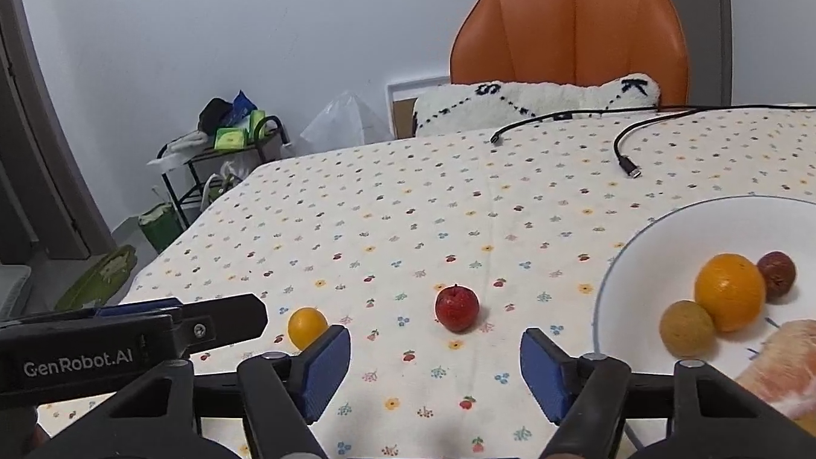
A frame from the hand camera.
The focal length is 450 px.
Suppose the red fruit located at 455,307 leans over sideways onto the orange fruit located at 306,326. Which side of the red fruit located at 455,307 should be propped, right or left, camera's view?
left
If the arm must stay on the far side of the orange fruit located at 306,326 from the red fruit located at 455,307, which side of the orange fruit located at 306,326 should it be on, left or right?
left
